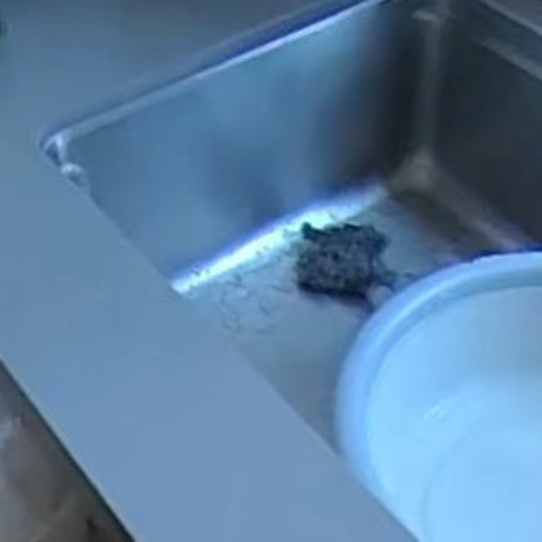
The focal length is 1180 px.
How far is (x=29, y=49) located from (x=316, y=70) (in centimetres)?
27.3

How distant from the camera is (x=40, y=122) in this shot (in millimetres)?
880

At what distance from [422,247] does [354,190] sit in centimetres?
9.1

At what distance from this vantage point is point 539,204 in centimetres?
103.9

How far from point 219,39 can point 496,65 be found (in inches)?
9.82

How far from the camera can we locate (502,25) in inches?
37.95

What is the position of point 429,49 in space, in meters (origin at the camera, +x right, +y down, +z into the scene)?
(0.136, -0.191, 1.009)

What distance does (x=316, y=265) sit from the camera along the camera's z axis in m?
1.013

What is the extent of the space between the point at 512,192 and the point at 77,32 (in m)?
0.407

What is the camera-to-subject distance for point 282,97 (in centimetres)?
110.2

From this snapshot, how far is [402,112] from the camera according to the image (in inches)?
42.08

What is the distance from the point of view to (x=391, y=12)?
996mm

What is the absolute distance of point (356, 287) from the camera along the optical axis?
3.257 feet

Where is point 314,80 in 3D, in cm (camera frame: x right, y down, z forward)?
(4.0, -17.5, 107.9)

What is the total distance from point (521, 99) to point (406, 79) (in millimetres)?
107

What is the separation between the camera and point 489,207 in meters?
1.078

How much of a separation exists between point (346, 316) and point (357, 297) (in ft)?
0.083

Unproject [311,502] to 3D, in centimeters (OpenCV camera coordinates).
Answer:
(2.1, 11.9, 61.4)
